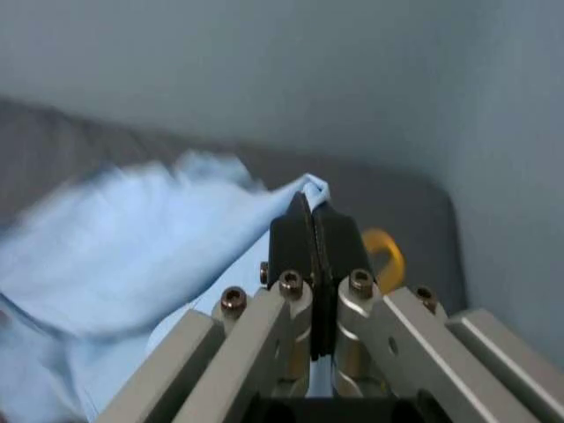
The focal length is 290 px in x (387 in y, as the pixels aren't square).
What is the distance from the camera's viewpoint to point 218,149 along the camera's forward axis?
676 mm
